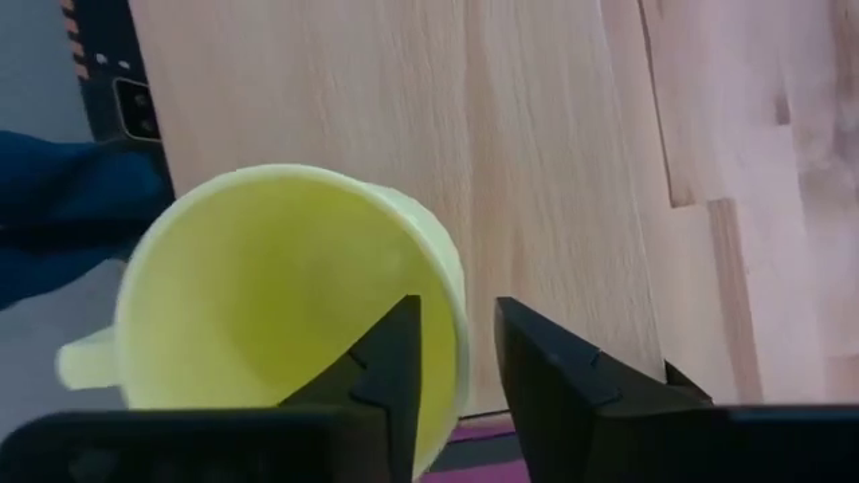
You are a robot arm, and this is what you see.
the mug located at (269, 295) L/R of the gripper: Left.
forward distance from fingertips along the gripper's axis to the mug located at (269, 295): 1.3in.
